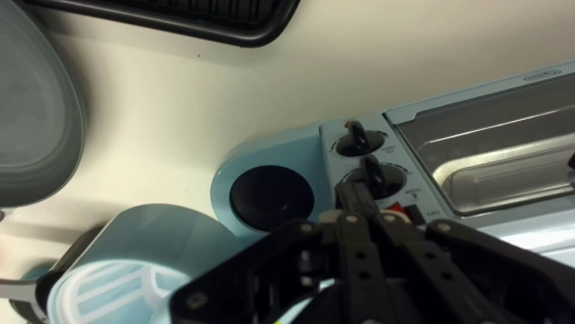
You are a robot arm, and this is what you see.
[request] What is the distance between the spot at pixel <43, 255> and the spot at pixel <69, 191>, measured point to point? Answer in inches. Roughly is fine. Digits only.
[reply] 5
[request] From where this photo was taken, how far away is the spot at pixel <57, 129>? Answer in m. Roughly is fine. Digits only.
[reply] 0.36
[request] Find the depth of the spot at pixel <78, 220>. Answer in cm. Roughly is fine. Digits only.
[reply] 44
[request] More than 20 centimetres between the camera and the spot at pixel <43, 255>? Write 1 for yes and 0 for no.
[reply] 1
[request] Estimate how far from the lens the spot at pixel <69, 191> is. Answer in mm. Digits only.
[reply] 414
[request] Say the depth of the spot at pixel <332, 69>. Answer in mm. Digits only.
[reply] 330
